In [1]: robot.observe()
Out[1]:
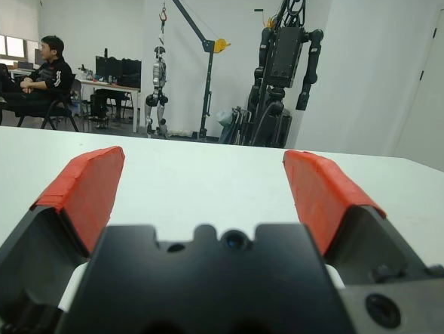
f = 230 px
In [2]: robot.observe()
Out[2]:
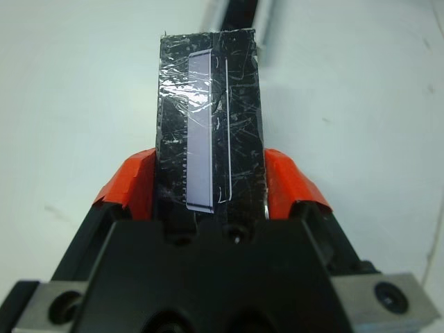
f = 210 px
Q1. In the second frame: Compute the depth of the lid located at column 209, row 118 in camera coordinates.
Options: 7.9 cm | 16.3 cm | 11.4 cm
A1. 11.4 cm

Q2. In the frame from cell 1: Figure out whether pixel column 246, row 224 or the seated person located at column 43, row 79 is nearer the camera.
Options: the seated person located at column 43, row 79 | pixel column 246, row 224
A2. pixel column 246, row 224

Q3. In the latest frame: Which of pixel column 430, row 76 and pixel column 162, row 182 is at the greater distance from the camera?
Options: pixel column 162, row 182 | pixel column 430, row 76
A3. pixel column 430, row 76

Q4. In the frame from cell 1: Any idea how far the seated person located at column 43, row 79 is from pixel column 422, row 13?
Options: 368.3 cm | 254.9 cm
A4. 368.3 cm

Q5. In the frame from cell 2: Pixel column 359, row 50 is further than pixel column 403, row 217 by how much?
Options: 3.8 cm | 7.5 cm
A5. 3.8 cm

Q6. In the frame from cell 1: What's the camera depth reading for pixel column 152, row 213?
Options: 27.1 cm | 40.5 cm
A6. 27.1 cm

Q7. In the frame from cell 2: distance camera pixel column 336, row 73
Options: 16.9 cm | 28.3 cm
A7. 16.9 cm

